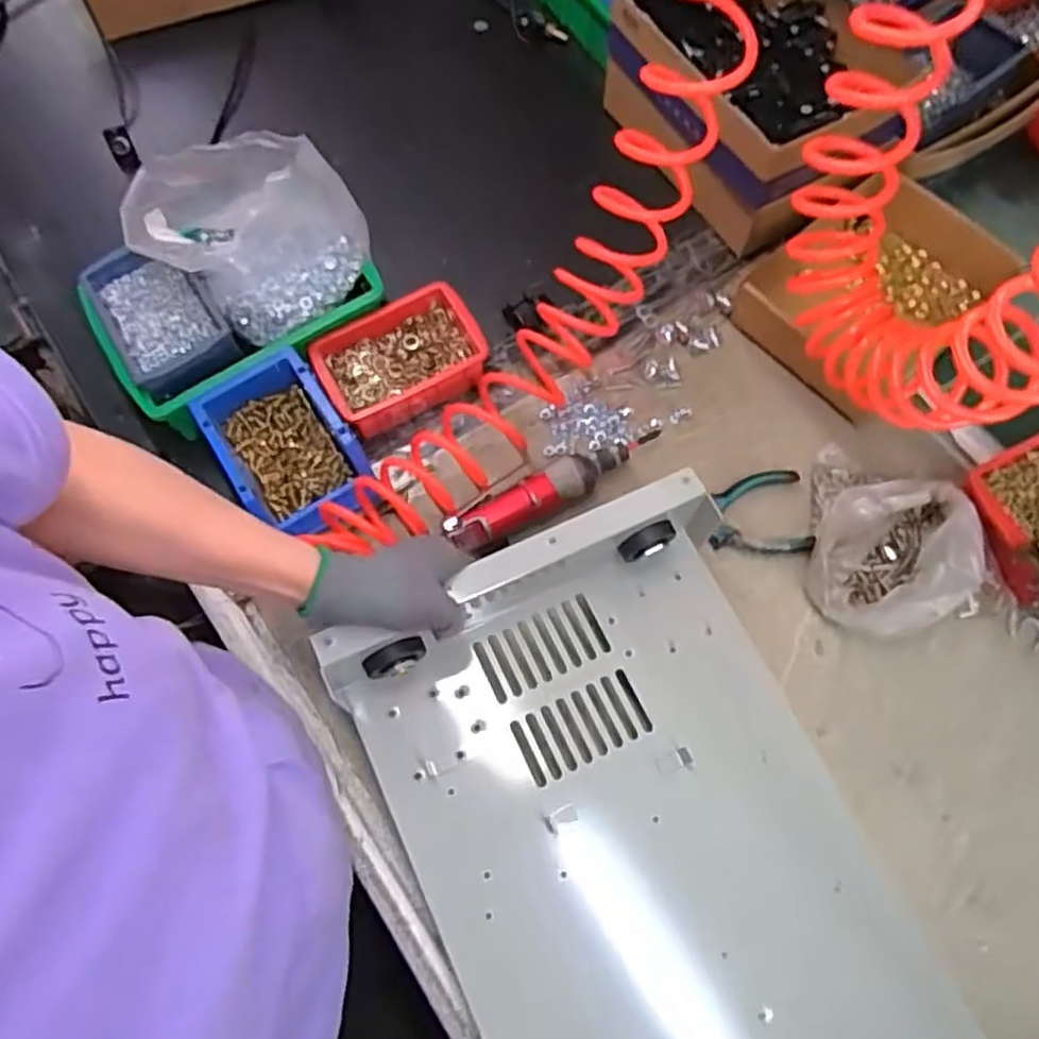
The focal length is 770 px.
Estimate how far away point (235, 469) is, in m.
0.648
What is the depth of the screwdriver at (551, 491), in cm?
68.8
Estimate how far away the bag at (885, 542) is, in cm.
64.6
